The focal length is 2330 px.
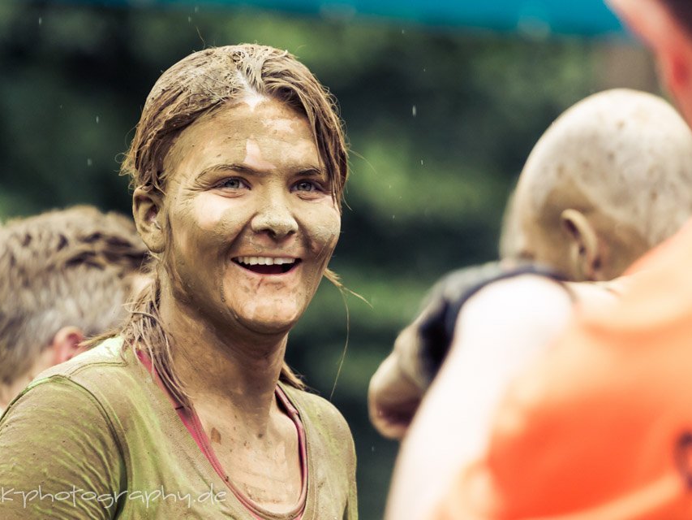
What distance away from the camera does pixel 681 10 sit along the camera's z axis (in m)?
2.63

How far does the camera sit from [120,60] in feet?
66.8

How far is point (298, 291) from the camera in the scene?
5.30 m

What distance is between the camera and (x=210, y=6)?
1200 cm

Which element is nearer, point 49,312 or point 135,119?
point 49,312

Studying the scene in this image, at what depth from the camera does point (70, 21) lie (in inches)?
806

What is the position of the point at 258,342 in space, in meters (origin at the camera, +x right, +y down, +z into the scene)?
(-0.20, 0.19, 5.30)

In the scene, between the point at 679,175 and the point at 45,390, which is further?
the point at 679,175

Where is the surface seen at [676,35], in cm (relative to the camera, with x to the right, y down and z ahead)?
(38, -26, 266)

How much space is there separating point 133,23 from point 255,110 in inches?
602

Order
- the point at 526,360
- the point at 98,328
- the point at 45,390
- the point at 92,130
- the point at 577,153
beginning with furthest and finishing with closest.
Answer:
the point at 92,130 → the point at 98,328 → the point at 577,153 → the point at 45,390 → the point at 526,360

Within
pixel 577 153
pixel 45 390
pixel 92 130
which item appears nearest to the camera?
pixel 45 390

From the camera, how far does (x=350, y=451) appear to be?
6.05 m

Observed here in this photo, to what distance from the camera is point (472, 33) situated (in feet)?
71.7

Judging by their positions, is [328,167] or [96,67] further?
[96,67]

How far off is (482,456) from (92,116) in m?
17.6

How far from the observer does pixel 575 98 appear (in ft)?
72.9

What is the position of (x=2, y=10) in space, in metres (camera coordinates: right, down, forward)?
(-2.92, -2.12, 19.83)

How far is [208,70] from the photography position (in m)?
5.29

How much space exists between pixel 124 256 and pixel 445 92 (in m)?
15.2

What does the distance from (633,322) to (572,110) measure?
4.07 meters

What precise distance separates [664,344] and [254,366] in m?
2.93

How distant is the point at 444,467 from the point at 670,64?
0.54 metres
